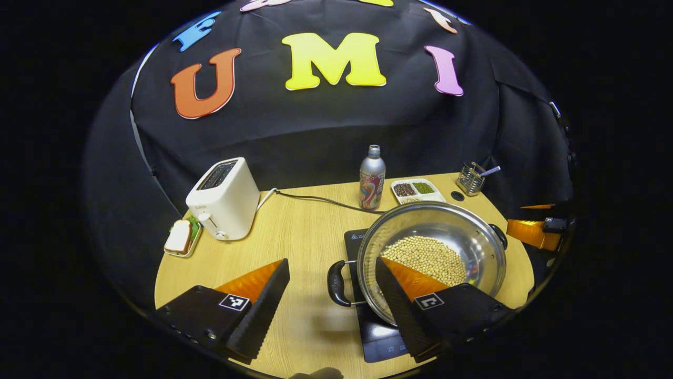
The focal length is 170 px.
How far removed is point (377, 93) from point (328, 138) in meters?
0.246

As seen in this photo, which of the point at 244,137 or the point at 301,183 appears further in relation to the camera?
the point at 301,183

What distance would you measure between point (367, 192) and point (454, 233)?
0.780ft

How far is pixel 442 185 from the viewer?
510 millimetres

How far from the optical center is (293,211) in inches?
18.37

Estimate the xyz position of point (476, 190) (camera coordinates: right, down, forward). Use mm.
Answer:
(465, -7, 407)

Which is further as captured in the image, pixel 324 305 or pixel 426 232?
pixel 426 232

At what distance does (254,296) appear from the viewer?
0.253ft

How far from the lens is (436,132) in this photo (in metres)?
0.571

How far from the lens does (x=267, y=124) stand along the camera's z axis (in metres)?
0.469

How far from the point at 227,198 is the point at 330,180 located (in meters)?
0.391

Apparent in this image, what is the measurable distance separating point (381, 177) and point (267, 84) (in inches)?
17.98

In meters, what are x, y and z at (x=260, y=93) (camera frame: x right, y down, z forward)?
(-0.226, -0.343, 0.396)

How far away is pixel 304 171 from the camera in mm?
599

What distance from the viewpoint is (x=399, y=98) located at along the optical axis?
47.2cm

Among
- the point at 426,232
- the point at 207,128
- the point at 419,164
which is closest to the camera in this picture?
the point at 426,232

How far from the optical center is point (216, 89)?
13.39 inches

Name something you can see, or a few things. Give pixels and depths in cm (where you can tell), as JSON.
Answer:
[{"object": "black cooktop", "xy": [376, 337]}, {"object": "wooden table", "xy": [294, 231], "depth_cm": 40.6}]
